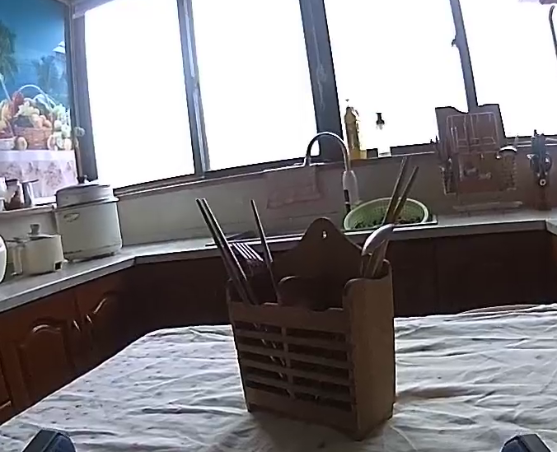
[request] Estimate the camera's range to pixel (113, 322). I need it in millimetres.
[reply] That's 1646 millimetres.
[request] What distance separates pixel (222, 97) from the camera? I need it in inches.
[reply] About 98 inches.
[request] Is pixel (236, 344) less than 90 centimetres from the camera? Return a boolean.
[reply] True
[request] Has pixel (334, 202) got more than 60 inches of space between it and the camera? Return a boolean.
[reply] True
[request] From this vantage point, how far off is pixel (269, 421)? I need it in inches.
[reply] Looks like 18 inches.
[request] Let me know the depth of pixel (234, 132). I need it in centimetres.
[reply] I'd say 248 centimetres.
